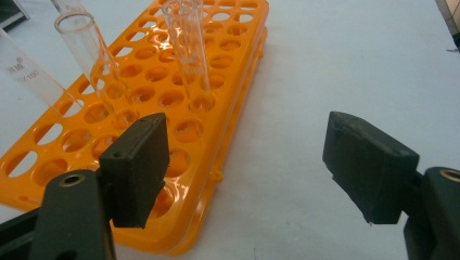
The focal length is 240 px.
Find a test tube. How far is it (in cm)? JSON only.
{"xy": [17, 65], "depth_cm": 11.9}
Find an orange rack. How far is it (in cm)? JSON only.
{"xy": [61, 145], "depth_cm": 14.2}
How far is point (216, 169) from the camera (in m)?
0.15
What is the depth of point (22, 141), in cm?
14.7
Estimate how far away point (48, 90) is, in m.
0.14
